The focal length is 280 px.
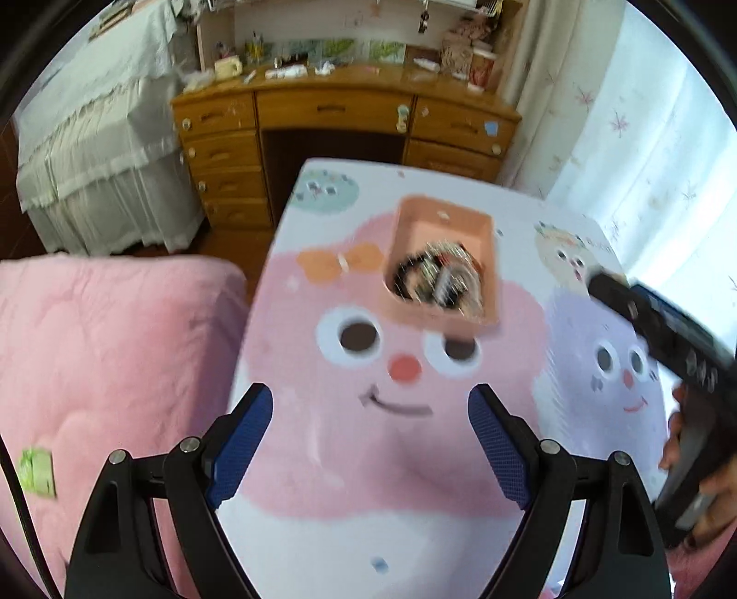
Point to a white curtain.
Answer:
(645, 138)

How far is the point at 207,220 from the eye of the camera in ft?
3.953

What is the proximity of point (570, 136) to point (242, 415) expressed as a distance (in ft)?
2.582

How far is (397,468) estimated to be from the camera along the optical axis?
0.230 meters

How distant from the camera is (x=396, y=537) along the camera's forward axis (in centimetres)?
19.5

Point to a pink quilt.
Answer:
[110,368]

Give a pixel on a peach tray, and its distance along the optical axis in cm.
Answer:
(442, 221), 37.7 cm

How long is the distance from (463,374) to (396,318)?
9.3 cm

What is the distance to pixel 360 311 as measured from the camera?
0.310m

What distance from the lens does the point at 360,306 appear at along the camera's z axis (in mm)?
314

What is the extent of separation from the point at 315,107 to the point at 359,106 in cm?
13.4

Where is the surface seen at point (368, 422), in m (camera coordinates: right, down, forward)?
(0.001, 0.103, 0.251)

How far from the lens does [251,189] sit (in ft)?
3.168

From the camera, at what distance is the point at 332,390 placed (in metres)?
0.264

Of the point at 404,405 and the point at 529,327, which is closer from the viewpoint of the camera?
the point at 404,405

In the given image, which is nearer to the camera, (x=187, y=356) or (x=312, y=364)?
(x=312, y=364)

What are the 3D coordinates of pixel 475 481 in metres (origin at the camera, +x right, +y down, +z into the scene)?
(0.105, 0.164, 0.225)

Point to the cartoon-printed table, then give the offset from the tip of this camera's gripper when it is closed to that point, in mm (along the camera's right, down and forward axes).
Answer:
(396, 460), offset (27, 101, 103)

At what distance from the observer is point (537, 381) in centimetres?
28.1

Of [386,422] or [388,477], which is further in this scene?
[386,422]

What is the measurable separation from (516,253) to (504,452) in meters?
0.381
